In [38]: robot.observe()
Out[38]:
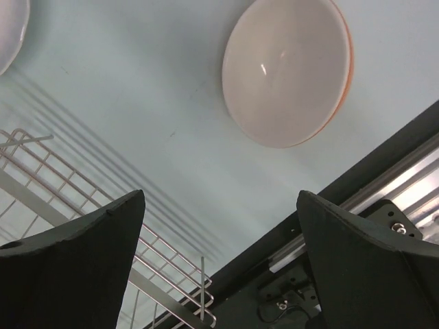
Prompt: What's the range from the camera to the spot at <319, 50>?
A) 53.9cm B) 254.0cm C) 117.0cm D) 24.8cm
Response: D

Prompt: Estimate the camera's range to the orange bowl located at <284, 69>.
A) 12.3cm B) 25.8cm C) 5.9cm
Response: B

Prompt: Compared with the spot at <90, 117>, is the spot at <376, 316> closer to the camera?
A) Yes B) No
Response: A

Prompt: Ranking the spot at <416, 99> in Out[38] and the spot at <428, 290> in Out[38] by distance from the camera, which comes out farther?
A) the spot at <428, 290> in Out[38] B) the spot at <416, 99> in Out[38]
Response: B

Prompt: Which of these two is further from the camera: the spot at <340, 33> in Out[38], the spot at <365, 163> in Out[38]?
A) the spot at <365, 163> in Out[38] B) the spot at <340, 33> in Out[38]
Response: A

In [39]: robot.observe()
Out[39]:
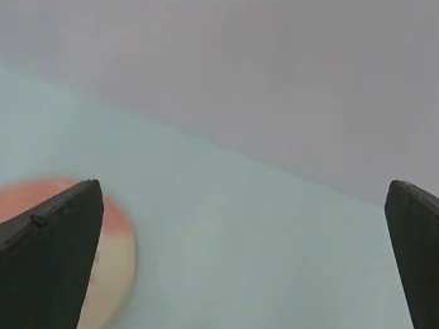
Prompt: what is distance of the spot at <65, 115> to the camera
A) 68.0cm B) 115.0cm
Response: A

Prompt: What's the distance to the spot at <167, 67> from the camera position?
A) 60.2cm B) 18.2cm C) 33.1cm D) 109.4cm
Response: A

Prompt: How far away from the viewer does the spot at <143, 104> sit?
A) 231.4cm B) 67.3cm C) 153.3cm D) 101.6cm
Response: B

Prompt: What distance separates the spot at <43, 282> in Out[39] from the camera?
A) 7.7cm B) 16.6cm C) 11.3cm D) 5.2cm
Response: C

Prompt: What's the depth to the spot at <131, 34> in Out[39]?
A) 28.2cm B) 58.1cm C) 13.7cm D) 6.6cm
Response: B

